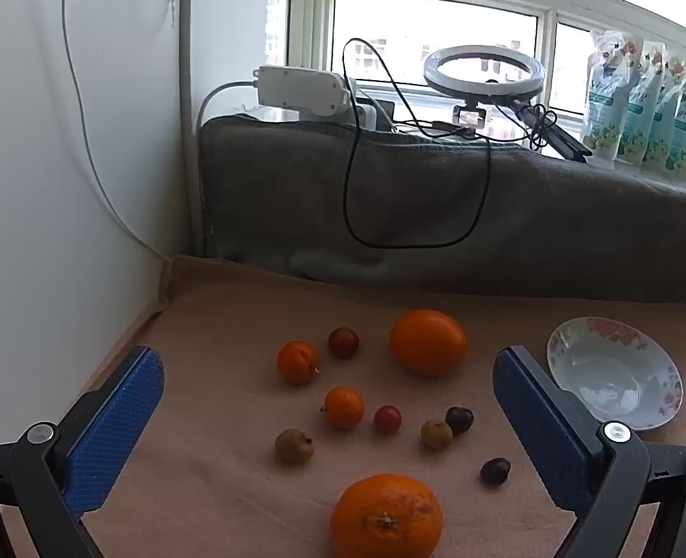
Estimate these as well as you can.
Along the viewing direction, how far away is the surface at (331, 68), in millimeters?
1064 millimeters
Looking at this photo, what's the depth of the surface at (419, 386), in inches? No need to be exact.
14 inches
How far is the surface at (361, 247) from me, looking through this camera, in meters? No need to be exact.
0.46 meters
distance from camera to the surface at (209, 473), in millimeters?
267 millimeters
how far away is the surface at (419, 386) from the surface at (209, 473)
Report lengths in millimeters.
207 millimeters
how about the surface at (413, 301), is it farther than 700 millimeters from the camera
no
